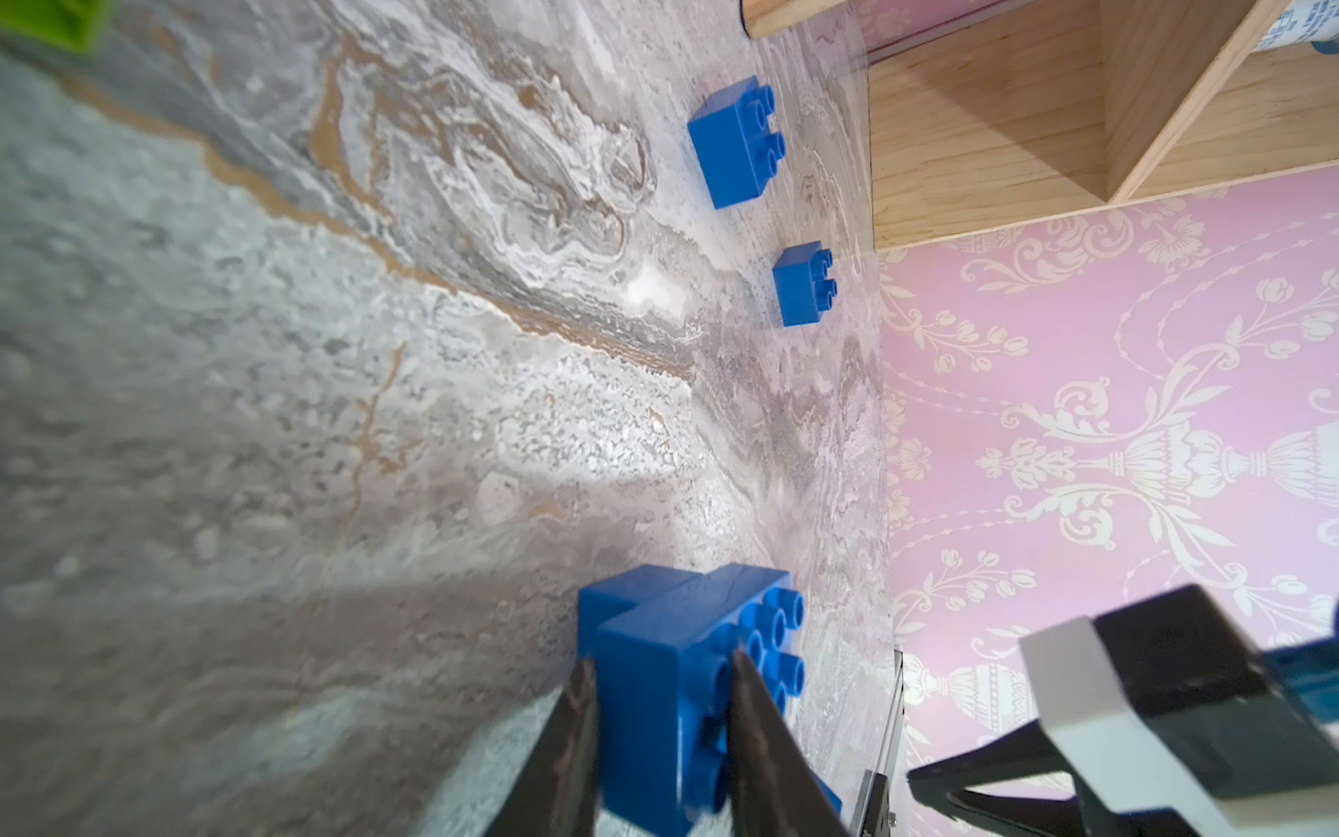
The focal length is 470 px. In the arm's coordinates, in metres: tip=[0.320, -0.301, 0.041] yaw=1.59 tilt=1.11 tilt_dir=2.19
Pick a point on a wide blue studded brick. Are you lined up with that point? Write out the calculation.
Wide blue studded brick: at (685, 617)
Going straight down, the gripper lands at: (559, 645)
Error right in the image: about 0.003 m
Error up in the image: about 0.011 m
Image right, in the arm's axes = (cos(yaw), sin(yaw)) = (cos(1.59), sin(1.59)) = (-0.019, 1.000)
Image up, in the arm's axes = (-sin(yaw), cos(yaw)) = (-1.000, -0.019)
Move = error right * image right + error up * image up = 0.003 * (-0.019, 1.000) + 0.011 * (-1.000, -0.019) = (-0.011, 0.003) m
Target = tip + move = (0.320, -0.301) + (-0.011, 0.003) = (0.309, -0.298) m
Length of the move = sqrt((-0.011)^2 + 0.003^2) = 0.011 m
Lined up (within 0.02 m)? 0.011 < 0.02, so yes
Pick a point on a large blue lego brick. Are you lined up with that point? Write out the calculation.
Large blue lego brick: at (736, 146)
Going straight down, the gripper lands at: (559, 645)
Error right in the image: about 0.072 m
Error up in the image: about 0.145 m
Image right, in the arm's axes = (cos(yaw), sin(yaw)) = (cos(1.59), sin(1.59)) = (-0.019, 1.000)
Image up, in the arm's axes = (-sin(yaw), cos(yaw)) = (-1.000, -0.019)
Move = error right * image right + error up * image up = 0.072 * (-0.019, 1.000) + 0.145 * (-1.000, -0.019) = (-0.146, 0.069) m
Target = tip + move = (0.320, -0.301) + (-0.146, 0.069) = (0.174, -0.232) m
Length of the move = sqrt((-0.146)^2 + 0.069^2) = 0.161 m
Lined up (within 0.02 m)? 0.161 >= 0.02, so no
